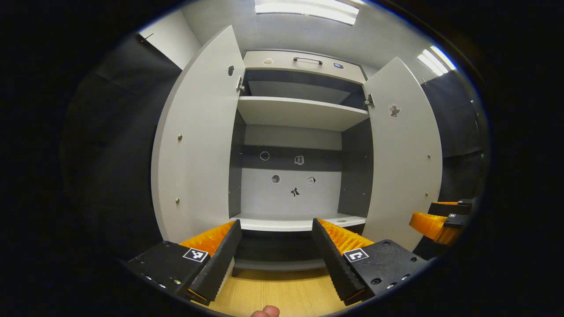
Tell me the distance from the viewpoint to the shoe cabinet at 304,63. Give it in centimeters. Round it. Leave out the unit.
28
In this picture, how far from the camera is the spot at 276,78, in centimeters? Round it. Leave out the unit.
30
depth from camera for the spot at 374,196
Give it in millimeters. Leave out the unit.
267
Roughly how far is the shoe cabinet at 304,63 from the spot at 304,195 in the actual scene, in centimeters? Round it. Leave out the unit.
44
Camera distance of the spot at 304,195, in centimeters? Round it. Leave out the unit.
44
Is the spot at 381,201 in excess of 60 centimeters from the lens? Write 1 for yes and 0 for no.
0
